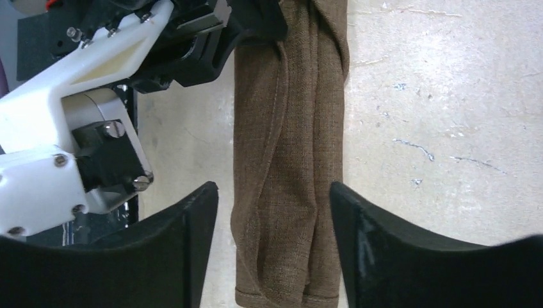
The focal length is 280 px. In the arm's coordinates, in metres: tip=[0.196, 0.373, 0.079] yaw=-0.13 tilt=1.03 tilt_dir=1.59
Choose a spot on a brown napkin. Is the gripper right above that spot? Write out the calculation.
Brown napkin: at (291, 74)
Spot straight below the gripper: (292, 187)
Error right in the image ≈ 0.001 m
Error up in the image ≈ 0.082 m
Image right, in the arm's axes = (cos(yaw), sin(yaw)) = (cos(-0.13), sin(-0.13)) = (0.992, -0.130)
Image up, in the arm's axes = (-sin(yaw), cos(yaw)) = (0.130, 0.992)
Move = error right * image right + error up * image up = 0.001 * (0.992, -0.130) + 0.082 * (0.130, 0.992) = (0.012, 0.081) m
Target = tip + move = (0.196, 0.373) + (0.012, 0.081) = (0.208, 0.454) m
Length of the move = sqrt(0.012^2 + 0.081^2) = 0.082 m
Lined up (within 0.02 m)? 0.082 >= 0.02, so no
